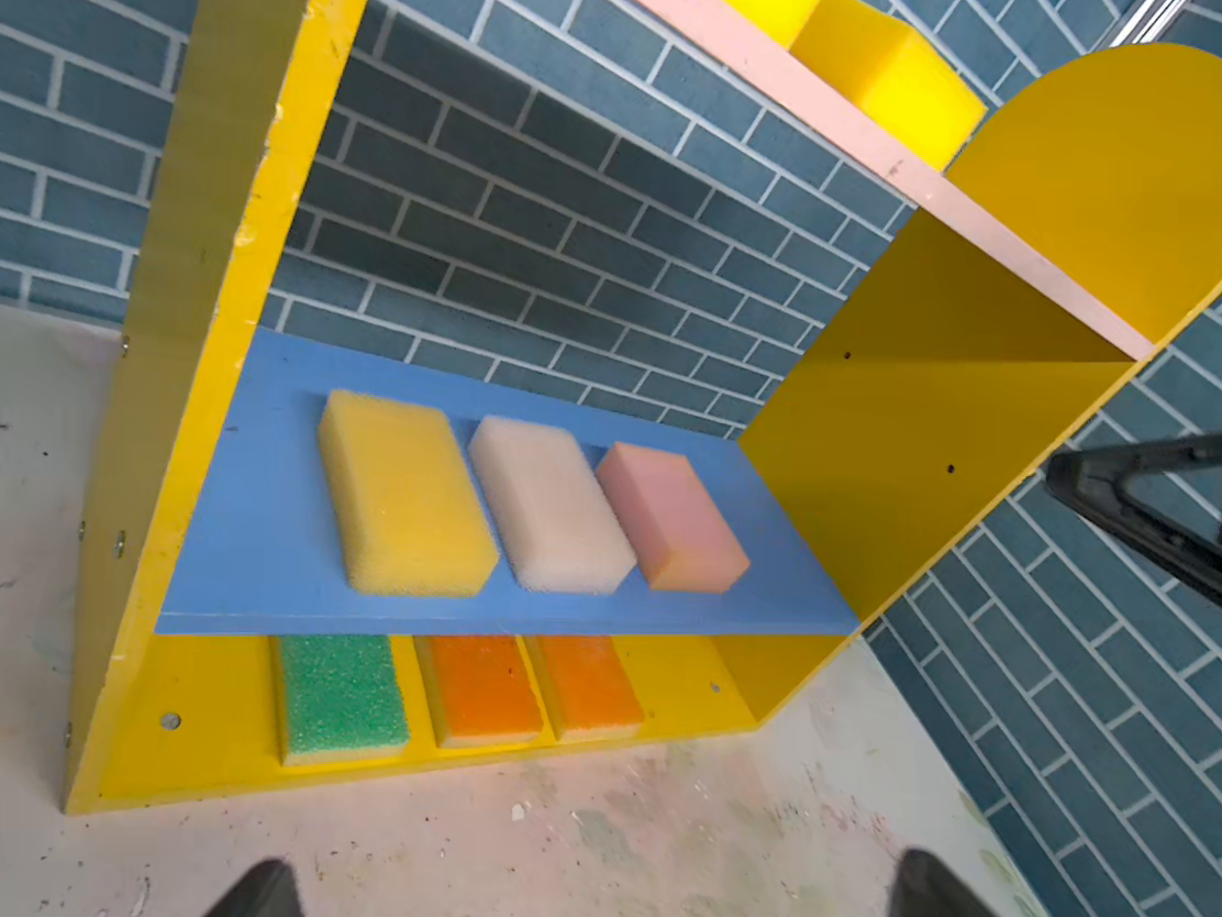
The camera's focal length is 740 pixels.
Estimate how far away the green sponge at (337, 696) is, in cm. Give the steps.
True size ≈ 6.8 cm
Opposite edges: (281, 701), (401, 691)
Size in the image = √((401 − 281)² + (701 − 691)²) = 120 px
Depth = focal length × true size / size in the image = 740 × 6.8 / 120 = 41.9 cm
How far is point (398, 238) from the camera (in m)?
0.660
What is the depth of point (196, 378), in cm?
23.1
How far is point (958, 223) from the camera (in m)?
0.310
